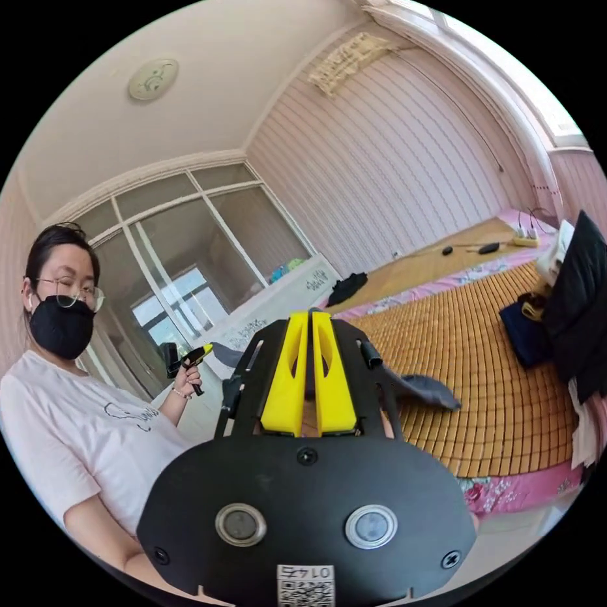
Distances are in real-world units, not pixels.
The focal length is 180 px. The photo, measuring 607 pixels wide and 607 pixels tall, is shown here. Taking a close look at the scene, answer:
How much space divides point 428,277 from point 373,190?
109.6cm

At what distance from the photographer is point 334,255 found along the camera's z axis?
2.269 meters

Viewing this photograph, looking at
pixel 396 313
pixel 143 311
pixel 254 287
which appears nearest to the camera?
pixel 396 313

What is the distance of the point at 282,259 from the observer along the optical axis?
231.7 cm

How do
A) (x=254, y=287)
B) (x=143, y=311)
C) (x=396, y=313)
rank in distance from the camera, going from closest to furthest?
(x=396, y=313), (x=143, y=311), (x=254, y=287)

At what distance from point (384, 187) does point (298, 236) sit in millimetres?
1267

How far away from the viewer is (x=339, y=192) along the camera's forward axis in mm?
1749

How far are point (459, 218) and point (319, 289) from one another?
64.38 inches

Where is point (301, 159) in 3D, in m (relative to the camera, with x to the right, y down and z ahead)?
(-0.032, -1.625, 1.713)

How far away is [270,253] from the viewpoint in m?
2.228

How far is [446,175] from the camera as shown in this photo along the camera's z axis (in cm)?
105.5

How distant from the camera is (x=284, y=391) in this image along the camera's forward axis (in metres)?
0.068

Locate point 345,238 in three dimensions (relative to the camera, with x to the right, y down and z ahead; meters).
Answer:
(0.483, -0.765, 2.040)

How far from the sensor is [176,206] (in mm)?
1474

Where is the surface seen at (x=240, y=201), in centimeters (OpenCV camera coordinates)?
(-77.1, -125.4, 200.1)

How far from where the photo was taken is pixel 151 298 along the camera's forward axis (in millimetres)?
1269

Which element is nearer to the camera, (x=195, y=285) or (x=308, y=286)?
(x=195, y=285)

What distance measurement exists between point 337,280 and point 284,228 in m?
1.000

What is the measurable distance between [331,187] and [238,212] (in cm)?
110.8

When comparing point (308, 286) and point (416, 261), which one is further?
point (308, 286)

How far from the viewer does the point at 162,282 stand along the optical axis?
1.287m

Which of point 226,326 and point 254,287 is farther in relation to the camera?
point 254,287

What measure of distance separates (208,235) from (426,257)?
202.3cm
